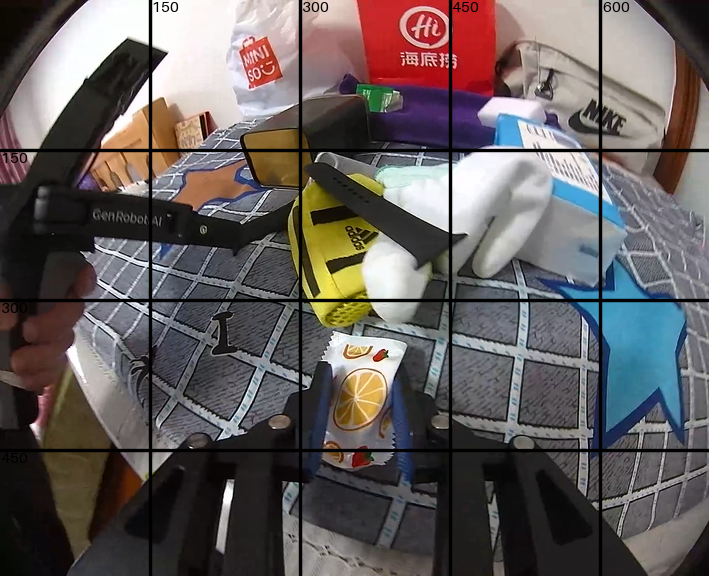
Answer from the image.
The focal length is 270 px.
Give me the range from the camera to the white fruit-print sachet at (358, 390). Roughly 0.109 meters
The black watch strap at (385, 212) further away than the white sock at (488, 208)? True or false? True
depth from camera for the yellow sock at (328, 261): Roughly 0.143 meters
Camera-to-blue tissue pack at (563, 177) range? Roughly 0.118 meters
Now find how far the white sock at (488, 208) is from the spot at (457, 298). Roughly 0.051 meters
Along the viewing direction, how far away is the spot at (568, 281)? Roughly 0.143 meters
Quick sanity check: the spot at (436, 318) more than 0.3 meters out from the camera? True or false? False
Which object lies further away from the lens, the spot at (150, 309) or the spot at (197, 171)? The spot at (197, 171)
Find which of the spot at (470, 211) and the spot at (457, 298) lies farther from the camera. The spot at (457, 298)
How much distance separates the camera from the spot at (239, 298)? Roughly 0.161 meters
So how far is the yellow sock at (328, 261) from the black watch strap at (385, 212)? Roughly 0.041 meters
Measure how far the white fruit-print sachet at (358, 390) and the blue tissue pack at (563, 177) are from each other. Roughly 0.166 meters
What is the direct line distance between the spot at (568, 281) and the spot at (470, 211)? Roughly 0.093 meters
